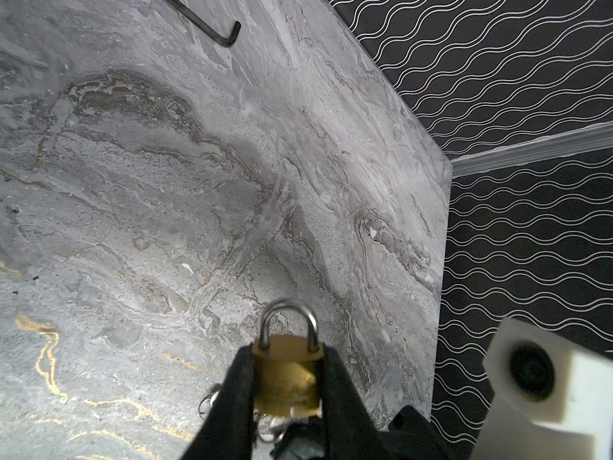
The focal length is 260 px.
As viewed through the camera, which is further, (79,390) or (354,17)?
(354,17)

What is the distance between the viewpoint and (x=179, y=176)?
0.264m

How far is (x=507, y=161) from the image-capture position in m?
0.700

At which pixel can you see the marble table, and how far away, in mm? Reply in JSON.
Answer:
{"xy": [127, 199], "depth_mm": 232}

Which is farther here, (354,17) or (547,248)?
(547,248)

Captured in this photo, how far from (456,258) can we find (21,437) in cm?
80.2

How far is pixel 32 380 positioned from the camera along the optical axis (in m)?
0.190

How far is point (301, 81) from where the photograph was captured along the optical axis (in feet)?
1.261

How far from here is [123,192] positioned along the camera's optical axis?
0.231m

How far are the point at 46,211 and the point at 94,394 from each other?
14.9 cm

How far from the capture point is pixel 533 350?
0.405ft

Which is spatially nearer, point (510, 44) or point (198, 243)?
point (198, 243)

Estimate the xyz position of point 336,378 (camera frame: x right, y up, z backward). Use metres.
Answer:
(0.008, -0.040, -0.077)

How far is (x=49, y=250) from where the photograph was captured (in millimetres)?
197

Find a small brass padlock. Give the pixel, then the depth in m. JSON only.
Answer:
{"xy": [288, 374], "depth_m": 0.082}

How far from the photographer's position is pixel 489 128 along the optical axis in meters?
0.651

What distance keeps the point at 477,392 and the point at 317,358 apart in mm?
663

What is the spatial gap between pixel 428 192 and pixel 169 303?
23.58 inches

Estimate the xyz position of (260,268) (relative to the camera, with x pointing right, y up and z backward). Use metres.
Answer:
(-0.060, -0.044, -0.326)
